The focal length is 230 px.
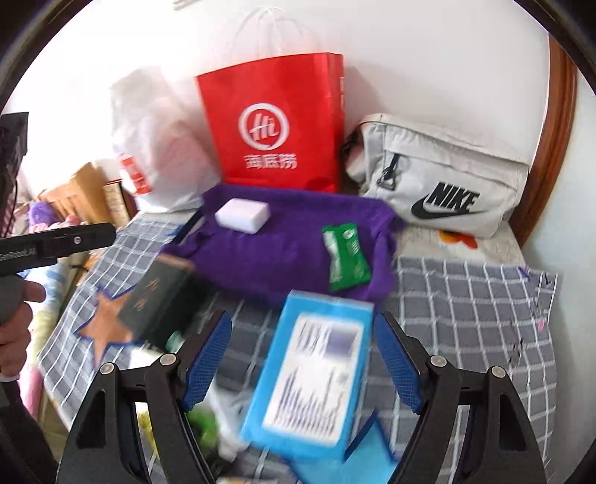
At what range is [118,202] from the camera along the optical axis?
677mm

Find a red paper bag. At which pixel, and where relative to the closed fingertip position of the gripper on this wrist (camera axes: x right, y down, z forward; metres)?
(275, 123), offset (-0.044, -0.244, 0.193)

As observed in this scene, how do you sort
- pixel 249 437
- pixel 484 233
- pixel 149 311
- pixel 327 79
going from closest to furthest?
pixel 249 437 < pixel 149 311 < pixel 327 79 < pixel 484 233

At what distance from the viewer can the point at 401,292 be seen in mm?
289

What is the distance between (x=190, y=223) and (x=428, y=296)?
1.345 feet

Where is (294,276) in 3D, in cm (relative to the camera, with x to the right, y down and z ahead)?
(-1.2, 3.2, 31.7)

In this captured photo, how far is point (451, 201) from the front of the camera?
1.020 ft

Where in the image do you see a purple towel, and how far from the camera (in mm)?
[282,253], 346 mm

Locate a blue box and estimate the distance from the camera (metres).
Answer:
(317, 372), 0.180 metres

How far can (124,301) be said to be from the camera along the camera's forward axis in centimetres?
30.7

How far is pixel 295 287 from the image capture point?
0.306m

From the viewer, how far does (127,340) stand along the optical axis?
258mm

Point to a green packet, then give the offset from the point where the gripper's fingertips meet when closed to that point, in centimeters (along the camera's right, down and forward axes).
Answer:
[344, 256], offset (5.9, -3.2, 20.0)

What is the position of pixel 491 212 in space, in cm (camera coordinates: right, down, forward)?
(33.0, -7.1, 29.7)

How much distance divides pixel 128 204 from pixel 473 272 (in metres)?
1.069

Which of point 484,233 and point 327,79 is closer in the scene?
point 327,79

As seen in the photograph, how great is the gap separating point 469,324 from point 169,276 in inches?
16.02

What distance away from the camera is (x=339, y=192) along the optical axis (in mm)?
414

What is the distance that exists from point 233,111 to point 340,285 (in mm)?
325

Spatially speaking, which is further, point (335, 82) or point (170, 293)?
point (335, 82)

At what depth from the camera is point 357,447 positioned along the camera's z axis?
16.7 cm

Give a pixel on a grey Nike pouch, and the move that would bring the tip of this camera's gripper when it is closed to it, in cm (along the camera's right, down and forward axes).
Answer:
[440,178], offset (21.3, -15.3, 17.0)

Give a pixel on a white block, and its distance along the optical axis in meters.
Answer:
(242,214), 0.374 meters
